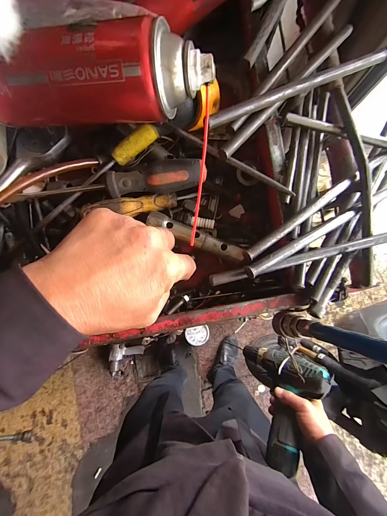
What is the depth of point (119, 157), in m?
0.219
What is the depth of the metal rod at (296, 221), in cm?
19.5
